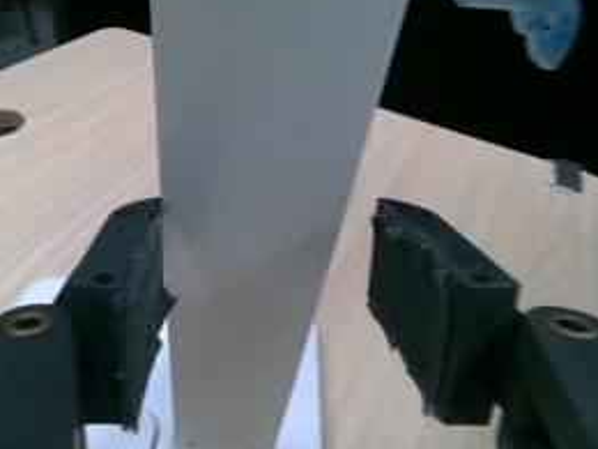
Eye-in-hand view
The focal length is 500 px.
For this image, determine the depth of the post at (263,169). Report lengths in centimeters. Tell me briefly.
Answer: Looks like 9.5 centimetres.
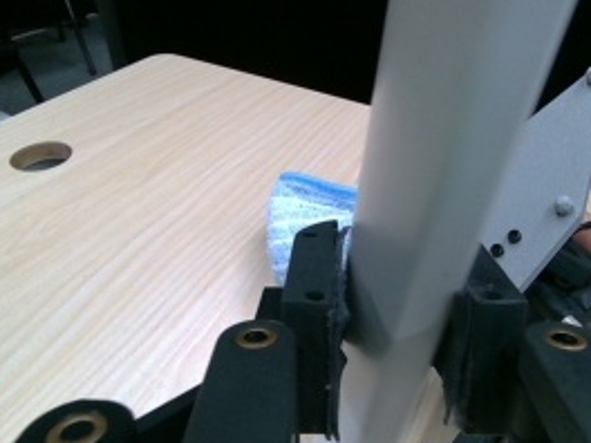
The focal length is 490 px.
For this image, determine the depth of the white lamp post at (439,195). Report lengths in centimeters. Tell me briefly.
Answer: Looks like 7.0 centimetres.
